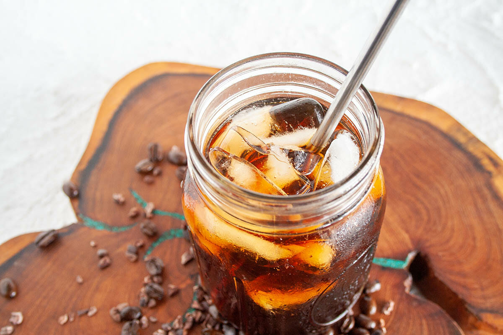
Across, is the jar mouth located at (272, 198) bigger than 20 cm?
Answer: No
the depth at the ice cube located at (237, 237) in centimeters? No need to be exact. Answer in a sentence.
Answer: Relative to the camera, the ice cube located at (237, 237) sits at a depth of 35 cm.
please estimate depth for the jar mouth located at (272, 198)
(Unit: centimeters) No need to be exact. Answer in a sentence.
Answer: The jar mouth located at (272, 198) sits 32 cm from the camera.
